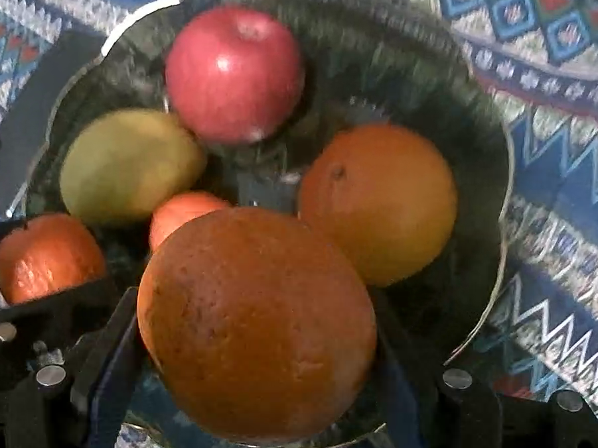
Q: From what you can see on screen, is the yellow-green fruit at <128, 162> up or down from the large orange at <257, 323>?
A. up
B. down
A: A
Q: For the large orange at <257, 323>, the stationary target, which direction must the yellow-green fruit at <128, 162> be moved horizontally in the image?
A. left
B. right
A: B
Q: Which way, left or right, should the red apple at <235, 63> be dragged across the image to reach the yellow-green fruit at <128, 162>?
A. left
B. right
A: A
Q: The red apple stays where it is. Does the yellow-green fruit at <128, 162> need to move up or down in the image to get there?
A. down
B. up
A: B
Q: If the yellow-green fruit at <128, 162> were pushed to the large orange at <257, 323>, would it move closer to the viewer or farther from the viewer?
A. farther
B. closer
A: B
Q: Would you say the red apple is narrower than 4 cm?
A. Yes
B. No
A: B
